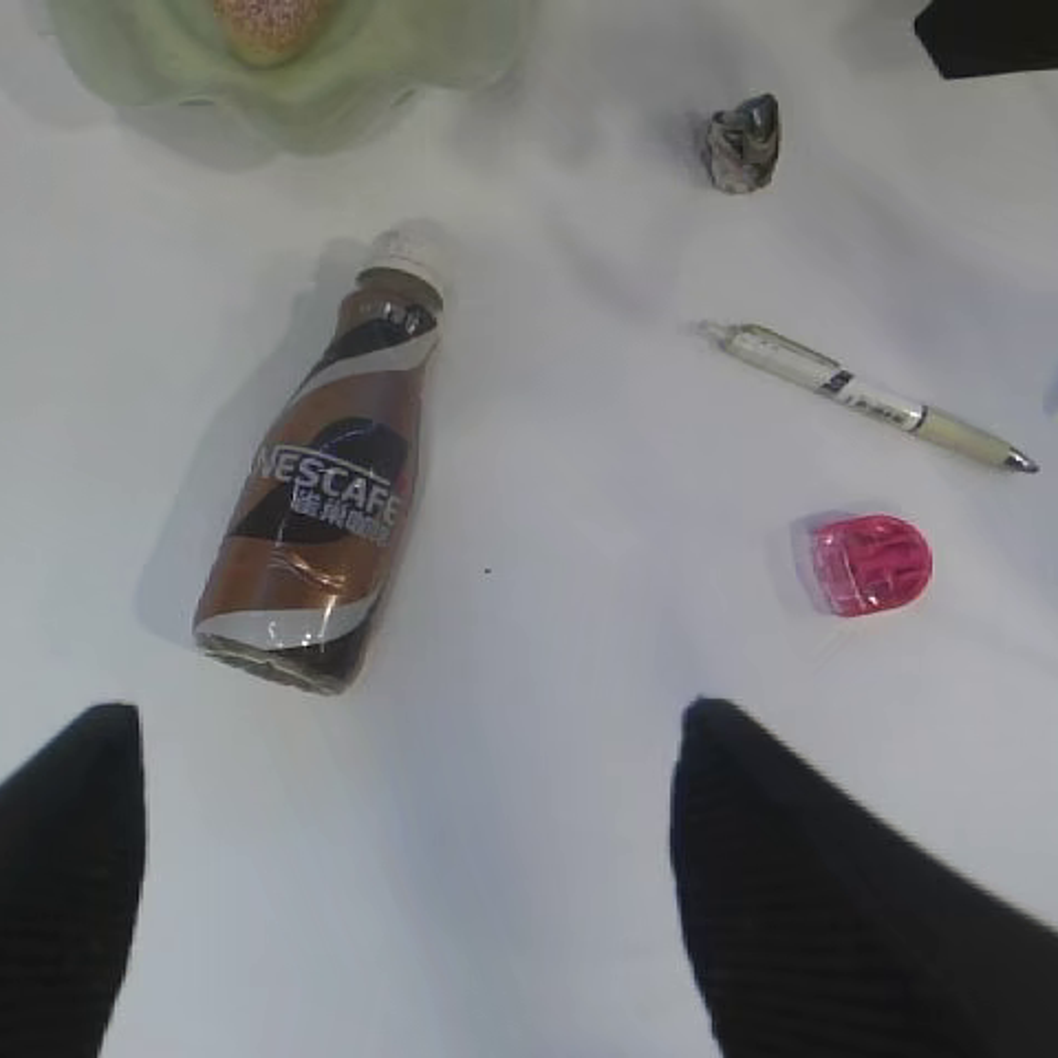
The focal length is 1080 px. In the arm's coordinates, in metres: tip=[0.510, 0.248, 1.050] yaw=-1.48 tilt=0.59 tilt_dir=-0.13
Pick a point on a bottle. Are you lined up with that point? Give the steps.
Bottle: pixel (309, 556)
Going straight down, the gripper lands at: (283, 736)
Gap right in the image ≈ 0.003 m
Gap up in the image ≈ 0.056 m
Image right, in the arm's axes = (cos(yaw), sin(yaw)) = (cos(-1.48), sin(-1.48)) = (0.091, -0.996)
Image up, in the arm's axes = (-sin(yaw), cos(yaw)) = (0.996, 0.091)
Move = gap right * image right + gap up * image up = 0.003 * (0.091, -0.996) + 0.056 * (0.996, 0.091) = (0.056, 0.002) m
New position = tip + move = (0.510, 0.248) + (0.056, 0.002) = (0.566, 0.250) m
Length of the move = sqrt(0.056^2 + 0.002^2) = 0.056 m
Lined up (within 0.02 m)? 0.056 >= 0.02, so no
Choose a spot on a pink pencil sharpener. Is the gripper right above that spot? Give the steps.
Pink pencil sharpener: pixel (871, 563)
Going straight down, the gripper lands at: (283, 736)
Gap right in the image ≈ 0.221 m
Gap up in the image ≈ 0.067 m
Image right, in the arm's axes = (cos(yaw), sin(yaw)) = (cos(-1.48), sin(-1.48)) = (0.091, -0.996)
Image up, in the arm's axes = (-sin(yaw), cos(yaw)) = (0.996, 0.091)
Move = gap right * image right + gap up * image up = 0.221 * (0.091, -0.996) + 0.067 * (0.996, 0.091) = (0.087, -0.214) m
New position = tip + move = (0.510, 0.248) + (0.087, -0.214) = (0.597, 0.034) m
Length of the move = sqrt(0.087^2 + (-0.214)^2) = 0.231 m
Lined up (within 0.02 m)? 0.231 >= 0.02, so no
